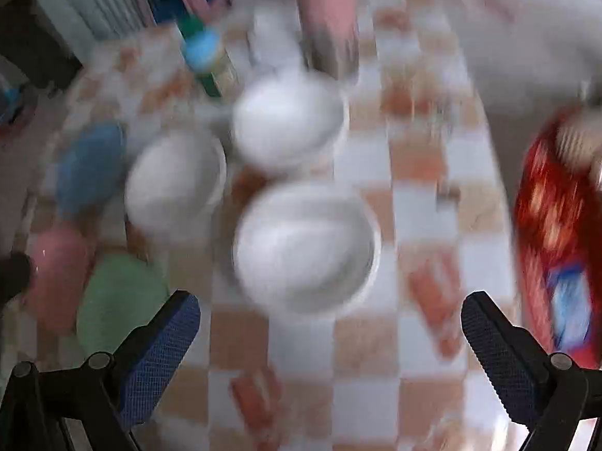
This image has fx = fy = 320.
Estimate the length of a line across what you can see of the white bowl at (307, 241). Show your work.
Actual size ≈ 13.0 cm
Edges: (233, 250), (380, 250)
Size in pixels = 380 - 233 = 147 px
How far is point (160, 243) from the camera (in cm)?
33.2
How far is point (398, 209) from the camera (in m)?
0.32
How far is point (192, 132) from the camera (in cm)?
33.5
